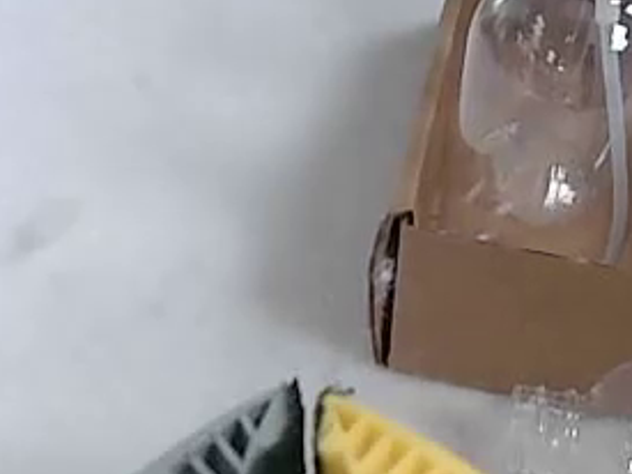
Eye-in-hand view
Can you tell how far pixel (58,330) is from the camera? Roughly is fine.
It's about 0.29 metres away.
how far is it pixel (456,254) to pixel (72,431)
Roughly is fine.
The distance is about 0.11 metres.
How far is pixel (1,304) from me, looking through this camera? Roughly is fine.
Pixel (1,304) sits about 0.30 metres away.
